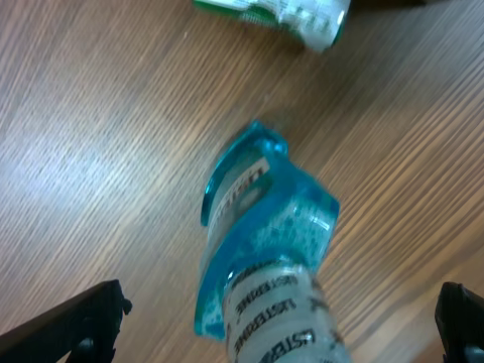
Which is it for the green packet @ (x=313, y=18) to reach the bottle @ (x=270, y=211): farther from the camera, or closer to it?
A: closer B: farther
A: closer
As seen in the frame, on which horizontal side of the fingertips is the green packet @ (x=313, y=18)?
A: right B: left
A: right
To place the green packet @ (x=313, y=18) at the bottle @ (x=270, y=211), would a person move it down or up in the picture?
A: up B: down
B: down
